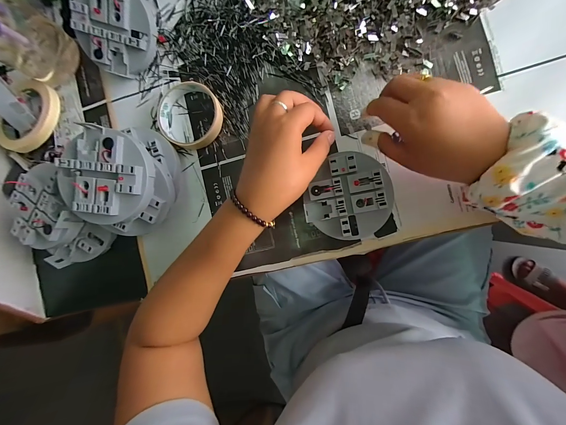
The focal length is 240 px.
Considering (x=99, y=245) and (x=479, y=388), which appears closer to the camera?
(x=479, y=388)

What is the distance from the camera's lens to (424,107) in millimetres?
203

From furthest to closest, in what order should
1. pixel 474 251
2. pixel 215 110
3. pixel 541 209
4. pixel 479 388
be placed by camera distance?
1. pixel 474 251
2. pixel 215 110
3. pixel 541 209
4. pixel 479 388

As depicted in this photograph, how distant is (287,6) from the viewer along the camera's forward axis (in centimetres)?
30.2

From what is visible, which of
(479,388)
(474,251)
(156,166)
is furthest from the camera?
(474,251)

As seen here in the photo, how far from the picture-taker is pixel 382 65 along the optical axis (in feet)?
0.95

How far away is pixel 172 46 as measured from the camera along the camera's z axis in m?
0.33

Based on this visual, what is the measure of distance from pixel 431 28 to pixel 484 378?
356 mm

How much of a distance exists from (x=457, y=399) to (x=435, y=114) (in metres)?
0.22

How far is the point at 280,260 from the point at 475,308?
1.181 feet

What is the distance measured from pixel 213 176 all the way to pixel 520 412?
1.144 ft

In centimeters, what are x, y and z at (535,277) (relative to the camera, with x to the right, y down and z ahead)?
(92.0, 23.7, 87.1)

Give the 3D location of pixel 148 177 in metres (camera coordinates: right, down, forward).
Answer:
(-0.145, -0.038, 0.256)

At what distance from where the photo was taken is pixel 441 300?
39.9 cm

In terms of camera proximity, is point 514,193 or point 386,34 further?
point 386,34

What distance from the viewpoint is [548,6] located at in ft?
0.87

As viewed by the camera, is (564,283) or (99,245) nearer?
(99,245)

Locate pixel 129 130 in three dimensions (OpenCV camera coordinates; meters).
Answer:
(-0.190, -0.101, 0.294)

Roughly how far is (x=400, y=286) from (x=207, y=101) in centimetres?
42.8

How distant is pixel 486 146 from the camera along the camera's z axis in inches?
7.73

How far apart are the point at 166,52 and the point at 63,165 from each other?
201 mm

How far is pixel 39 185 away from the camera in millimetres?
284

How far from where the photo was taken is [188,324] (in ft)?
0.87
